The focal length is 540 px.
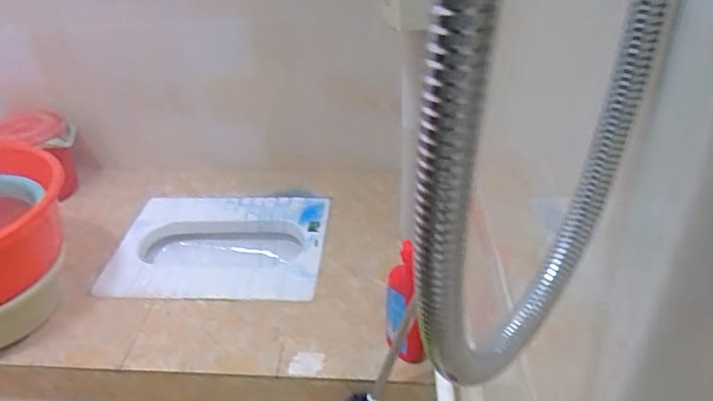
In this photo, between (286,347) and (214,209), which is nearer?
(286,347)

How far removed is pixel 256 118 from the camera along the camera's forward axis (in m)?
1.51

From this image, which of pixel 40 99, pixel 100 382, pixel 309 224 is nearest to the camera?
pixel 100 382

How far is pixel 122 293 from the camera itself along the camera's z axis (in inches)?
43.78

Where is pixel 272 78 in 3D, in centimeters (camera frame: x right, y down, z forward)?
(-22.6, -32.2, 144.6)

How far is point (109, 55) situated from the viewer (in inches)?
56.37

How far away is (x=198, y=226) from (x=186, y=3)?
55.7cm

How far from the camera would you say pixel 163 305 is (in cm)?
107.2

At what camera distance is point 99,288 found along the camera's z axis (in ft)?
3.65

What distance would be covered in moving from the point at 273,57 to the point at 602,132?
124.9cm

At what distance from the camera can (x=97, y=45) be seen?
1414 mm

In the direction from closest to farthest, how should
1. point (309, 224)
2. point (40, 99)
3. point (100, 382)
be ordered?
point (100, 382) → point (309, 224) → point (40, 99)

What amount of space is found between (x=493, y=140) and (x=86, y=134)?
4.246ft

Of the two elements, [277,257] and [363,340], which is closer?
[363,340]

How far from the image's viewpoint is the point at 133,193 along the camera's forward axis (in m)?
1.38

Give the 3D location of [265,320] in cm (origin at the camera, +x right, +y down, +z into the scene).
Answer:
(-18.1, 23.5, 104.1)

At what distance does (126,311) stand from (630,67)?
1037 mm

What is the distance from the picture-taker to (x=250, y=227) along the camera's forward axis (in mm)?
1317

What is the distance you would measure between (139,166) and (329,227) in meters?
0.62

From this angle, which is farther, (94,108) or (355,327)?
(94,108)

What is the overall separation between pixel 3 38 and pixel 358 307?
113.7 centimetres

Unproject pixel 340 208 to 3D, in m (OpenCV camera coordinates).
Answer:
(-0.043, 0.023, 1.375)

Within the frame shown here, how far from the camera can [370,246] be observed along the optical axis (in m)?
1.22
